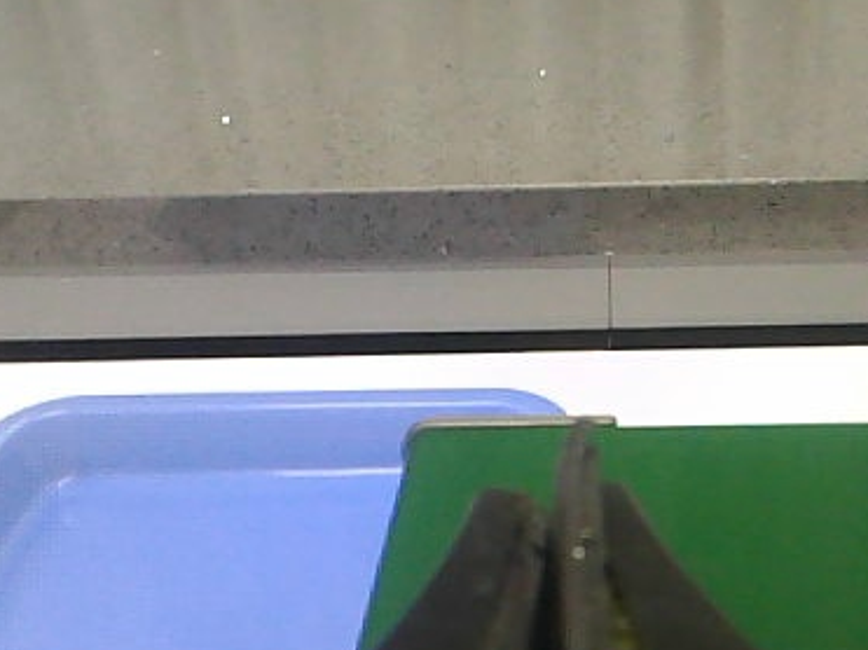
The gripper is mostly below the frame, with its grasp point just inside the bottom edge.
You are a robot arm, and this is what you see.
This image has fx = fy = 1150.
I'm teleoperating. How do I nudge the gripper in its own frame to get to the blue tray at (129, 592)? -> 157mm to the left, 190mm down, 285mm forward
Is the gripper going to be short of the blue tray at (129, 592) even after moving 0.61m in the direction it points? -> No
